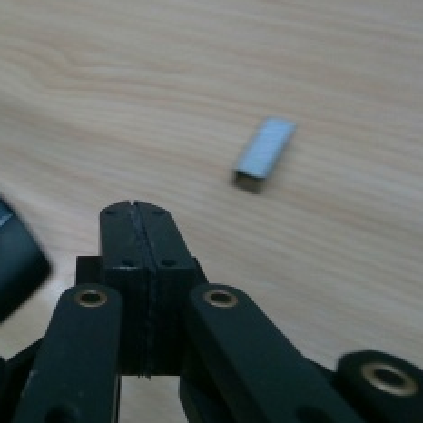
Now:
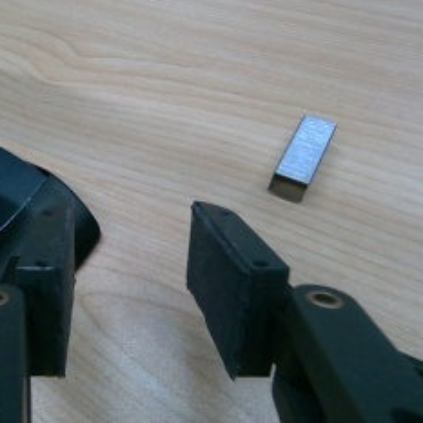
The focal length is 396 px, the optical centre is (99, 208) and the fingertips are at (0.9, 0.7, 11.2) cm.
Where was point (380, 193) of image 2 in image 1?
[330, 184]
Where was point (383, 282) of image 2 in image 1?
[323, 261]
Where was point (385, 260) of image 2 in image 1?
[327, 243]
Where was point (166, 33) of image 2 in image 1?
[153, 41]
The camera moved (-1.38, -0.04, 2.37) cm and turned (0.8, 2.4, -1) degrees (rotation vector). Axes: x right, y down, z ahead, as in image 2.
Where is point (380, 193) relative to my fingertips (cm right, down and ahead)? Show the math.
Same point in image 1: (330, 184)
Lens distortion: small
With the camera's turn undone = (330, 184) rotated by (-0.8, -2.4, 1) degrees = (308, 194)
Shift in x = 308 - 380 = -72 px
Pixels from centre = 308 - 99 = 209 px
Depth = (focal length * move right - pixels from centre * move ahead) / shift = (396 * (-1.38) - 209 * 2.37) / (-72) = (-546.48 - 495.33) / (-72) = -1041.81 / (-72) = 14.5 cm
Right of the camera = (x - centre x) * depth / focal length = (380 - 99) * 14.5 / 396 = 10.3 cm
Down from the camera = (y - centre y) * depth / focal length = (193 - 208) * 14.5 / 396 = -0.5 cm
From the fingertips = (right, down, depth) - fingertips = (10.3, -0.5, 14.5) - (0.9, 0.7, 11.2) = (9.4, -1.2, 3.3) cm
Between the fingers? no
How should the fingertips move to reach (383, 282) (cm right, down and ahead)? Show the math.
Same point in image 1: (323, 261)
Lens distortion: small
With the camera's turn undone = (323, 261) rotated by (-0.8, -2.4, 1) degrees = (301, 269)
Shift in x = 301 - 383 = -82 px
Pixels from centre = 301 - 99 = 202 px
Depth = (focal length * move right - pixels from centre * move ahead) / shift = (396 * (-1.38) - 202 * 2.37) / (-82) = (-546.48 - 478.74) / (-82) = -1025.22 / (-82) = 12.5 cm
Right of the camera = (x - centre x) * depth / focal length = (383 - 99) * 12.5 / 396 = 9.0 cm
Down from the camera = (y - centre y) * depth / focal length = (282 - 208) * 12.5 / 396 = 2.3 cm
From the fingertips = (right, down, depth) - fingertips = (9.0, 2.3, 12.5) - (0.9, 0.7, 11.2) = (8.1, 1.6, 1.3) cm
Between the fingers? no
